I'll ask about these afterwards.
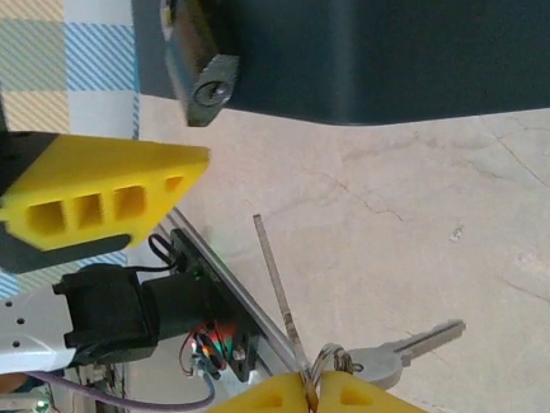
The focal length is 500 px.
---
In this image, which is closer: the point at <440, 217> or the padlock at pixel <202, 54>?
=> the padlock at pixel <202, 54>
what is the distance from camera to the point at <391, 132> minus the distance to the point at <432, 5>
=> roughly 6.2 in
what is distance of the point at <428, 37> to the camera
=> roughly 4.8 in
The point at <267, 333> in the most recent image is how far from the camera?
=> roughly 17.3 in
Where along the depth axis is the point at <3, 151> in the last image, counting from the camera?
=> roughly 6.9 in
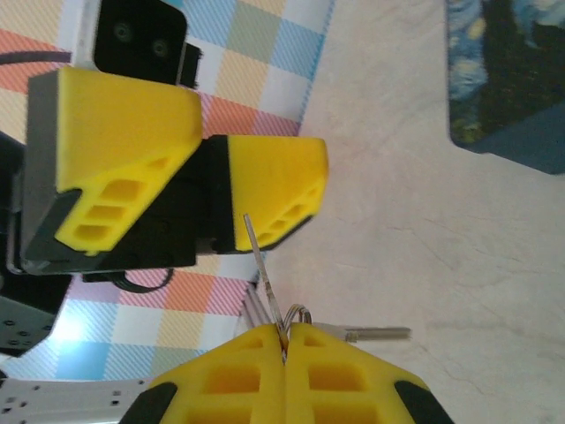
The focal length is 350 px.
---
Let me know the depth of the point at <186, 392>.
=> roughly 2.4 in
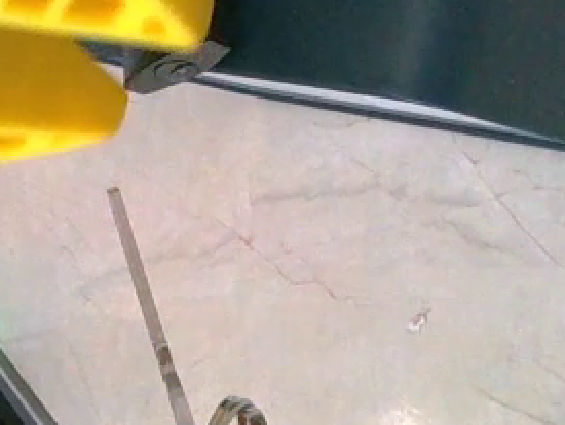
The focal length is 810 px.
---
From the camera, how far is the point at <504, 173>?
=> roughly 11.1 in
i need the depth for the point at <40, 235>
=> roughly 18.4 in
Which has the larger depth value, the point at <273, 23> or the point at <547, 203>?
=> the point at <547, 203>
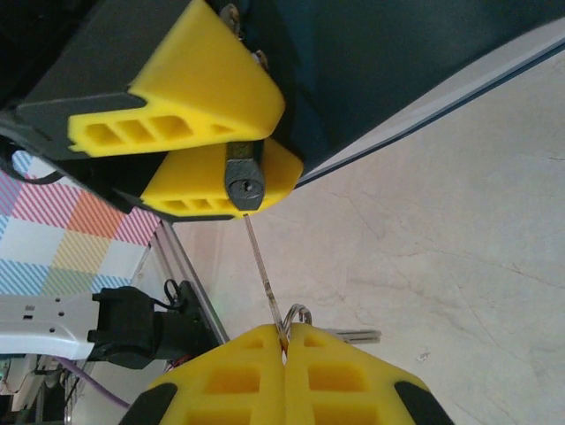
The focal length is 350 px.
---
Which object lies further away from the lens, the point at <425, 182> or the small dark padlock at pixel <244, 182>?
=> the point at <425, 182>
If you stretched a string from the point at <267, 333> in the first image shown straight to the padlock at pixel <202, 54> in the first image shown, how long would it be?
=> roughly 13.0 in
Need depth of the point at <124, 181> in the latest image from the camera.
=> roughly 5.6 in
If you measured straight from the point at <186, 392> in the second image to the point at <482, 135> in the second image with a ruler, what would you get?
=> roughly 7.0 in
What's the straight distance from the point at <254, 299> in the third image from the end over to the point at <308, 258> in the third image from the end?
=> roughly 9.0 in
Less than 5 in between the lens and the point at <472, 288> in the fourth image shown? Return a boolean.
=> false
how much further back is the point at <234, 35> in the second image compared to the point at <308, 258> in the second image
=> roughly 5.0 in
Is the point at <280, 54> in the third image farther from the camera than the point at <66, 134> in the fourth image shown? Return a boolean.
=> true
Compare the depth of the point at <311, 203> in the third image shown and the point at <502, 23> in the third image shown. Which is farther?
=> the point at <311, 203> in the third image shown
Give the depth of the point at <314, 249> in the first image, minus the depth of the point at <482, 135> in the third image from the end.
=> 7.4 in
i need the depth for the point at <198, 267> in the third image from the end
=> roughly 28.2 in
